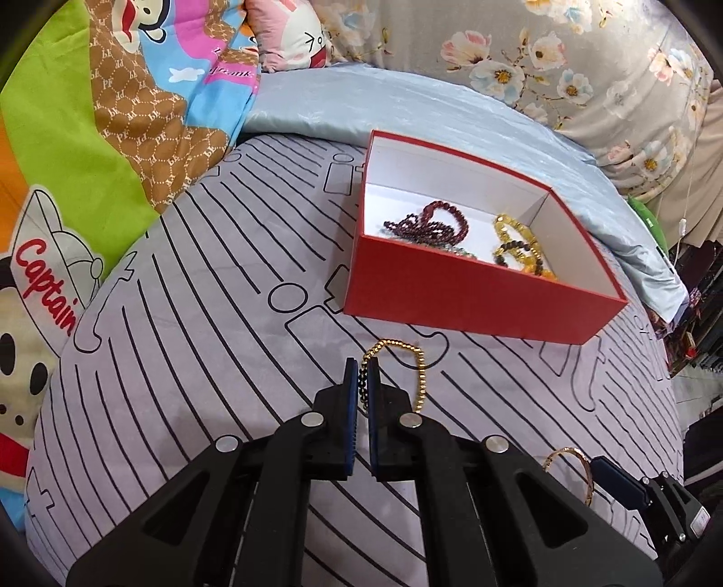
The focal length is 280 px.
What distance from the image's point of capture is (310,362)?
0.15 m

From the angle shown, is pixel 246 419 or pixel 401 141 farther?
pixel 401 141

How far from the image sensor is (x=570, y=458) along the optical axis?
0.13m

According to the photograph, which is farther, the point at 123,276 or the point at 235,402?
the point at 123,276

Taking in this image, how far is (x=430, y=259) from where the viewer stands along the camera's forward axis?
0.441 ft

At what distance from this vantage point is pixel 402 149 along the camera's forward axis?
0.26 meters

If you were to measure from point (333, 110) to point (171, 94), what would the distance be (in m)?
0.24

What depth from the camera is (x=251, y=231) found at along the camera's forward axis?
210mm

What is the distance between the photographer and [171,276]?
0.549ft

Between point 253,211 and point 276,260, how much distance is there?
6.7 cm

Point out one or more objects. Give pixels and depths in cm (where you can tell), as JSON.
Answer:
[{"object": "red box", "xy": [475, 298], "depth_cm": 15.5}, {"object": "cartoon quilt", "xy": [90, 148]}, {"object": "light blue sheet", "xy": [406, 103], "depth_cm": 47.9}, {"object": "dark red bead bracelet", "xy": [429, 221]}, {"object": "gold bead bracelet", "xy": [420, 375]}]

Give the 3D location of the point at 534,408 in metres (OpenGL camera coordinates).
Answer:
(0.121, -0.080, -0.155)

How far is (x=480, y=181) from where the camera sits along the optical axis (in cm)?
27.3

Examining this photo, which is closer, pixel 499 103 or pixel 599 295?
pixel 599 295

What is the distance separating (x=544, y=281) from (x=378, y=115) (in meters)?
0.37

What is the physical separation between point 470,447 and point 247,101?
485 mm

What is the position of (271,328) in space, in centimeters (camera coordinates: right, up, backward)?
(-5.5, -2.1, -16.1)

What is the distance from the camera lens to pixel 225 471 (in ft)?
0.18
